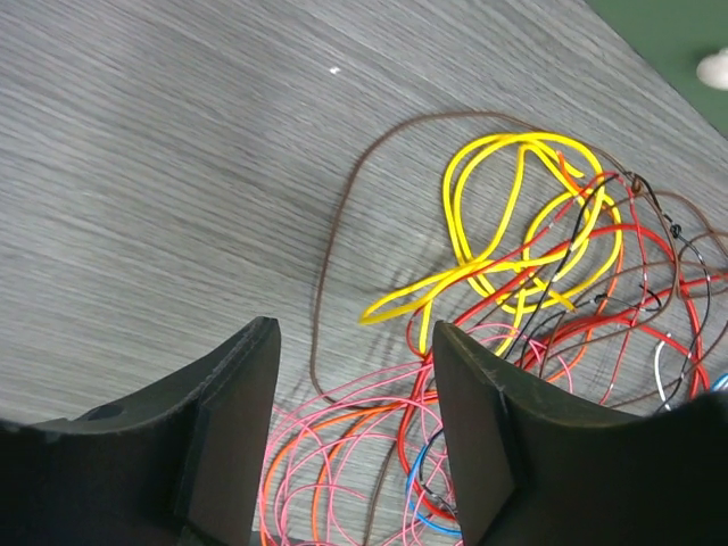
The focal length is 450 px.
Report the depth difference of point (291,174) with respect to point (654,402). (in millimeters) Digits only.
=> -82
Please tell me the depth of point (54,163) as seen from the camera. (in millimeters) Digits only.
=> 165
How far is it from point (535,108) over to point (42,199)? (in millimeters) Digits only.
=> 211
